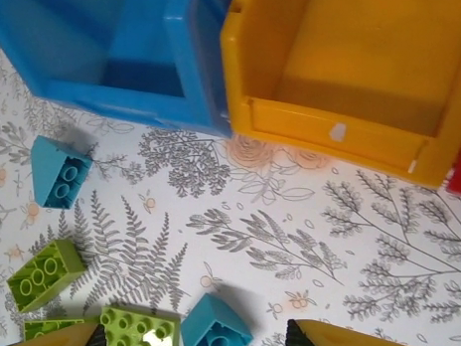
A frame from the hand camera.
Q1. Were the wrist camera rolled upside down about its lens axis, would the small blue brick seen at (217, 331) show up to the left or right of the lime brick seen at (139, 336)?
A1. Left

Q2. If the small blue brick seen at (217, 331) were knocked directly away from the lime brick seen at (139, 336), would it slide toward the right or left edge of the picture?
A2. Right

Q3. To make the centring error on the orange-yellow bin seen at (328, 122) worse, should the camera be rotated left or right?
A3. Left

